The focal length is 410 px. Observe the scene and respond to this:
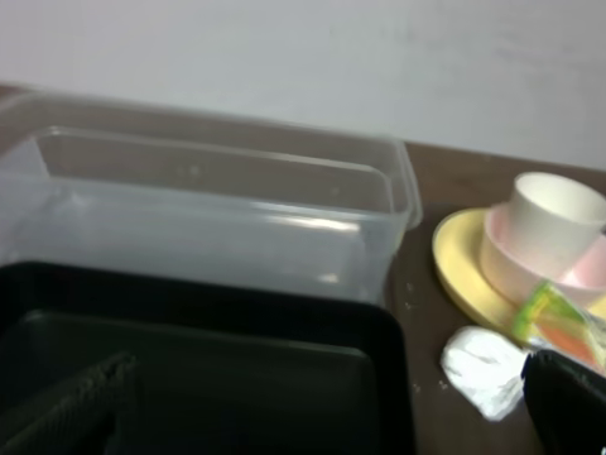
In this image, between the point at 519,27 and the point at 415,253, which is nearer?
the point at 415,253

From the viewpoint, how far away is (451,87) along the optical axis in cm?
54.9

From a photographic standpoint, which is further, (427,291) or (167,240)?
(427,291)

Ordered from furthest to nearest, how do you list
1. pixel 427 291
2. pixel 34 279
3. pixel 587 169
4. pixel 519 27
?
pixel 587 169 > pixel 519 27 > pixel 427 291 > pixel 34 279

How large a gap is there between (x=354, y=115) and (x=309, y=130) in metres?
0.262

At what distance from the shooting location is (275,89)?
585 millimetres

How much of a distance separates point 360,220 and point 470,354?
11.9cm

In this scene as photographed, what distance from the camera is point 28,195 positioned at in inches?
10.33

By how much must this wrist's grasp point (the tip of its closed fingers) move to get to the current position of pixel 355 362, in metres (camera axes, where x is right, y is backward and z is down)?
(0.031, -0.189, 0.060)

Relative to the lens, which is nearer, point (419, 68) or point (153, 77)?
point (419, 68)

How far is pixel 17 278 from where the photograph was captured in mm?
280

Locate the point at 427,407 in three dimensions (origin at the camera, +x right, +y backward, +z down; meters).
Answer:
(0.080, -0.257, 0.115)

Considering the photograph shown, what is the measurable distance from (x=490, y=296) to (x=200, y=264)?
241 millimetres

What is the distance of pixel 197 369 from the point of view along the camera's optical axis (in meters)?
0.270

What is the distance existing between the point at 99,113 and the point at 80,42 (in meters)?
0.303

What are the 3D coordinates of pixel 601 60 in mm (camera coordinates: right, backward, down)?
(389, -503, -219)

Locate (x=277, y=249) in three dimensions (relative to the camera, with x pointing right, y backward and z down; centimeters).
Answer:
(-1.6, -27.0, 1.4)

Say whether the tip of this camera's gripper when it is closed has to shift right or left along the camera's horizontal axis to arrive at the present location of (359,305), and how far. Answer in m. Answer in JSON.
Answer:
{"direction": "right", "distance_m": 0.032}

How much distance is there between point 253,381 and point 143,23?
19.80 inches

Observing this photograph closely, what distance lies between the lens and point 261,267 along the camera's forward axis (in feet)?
0.928

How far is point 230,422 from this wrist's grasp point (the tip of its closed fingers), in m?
0.175

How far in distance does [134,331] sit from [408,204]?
0.674 ft

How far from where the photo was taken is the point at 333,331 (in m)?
0.286

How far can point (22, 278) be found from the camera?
0.281 metres

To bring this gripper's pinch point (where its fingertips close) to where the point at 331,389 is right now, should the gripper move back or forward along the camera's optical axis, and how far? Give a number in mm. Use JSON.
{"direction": "forward", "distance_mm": 170}

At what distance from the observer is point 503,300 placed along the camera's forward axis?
0.341 metres

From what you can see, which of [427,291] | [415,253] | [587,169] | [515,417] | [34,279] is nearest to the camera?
[515,417]
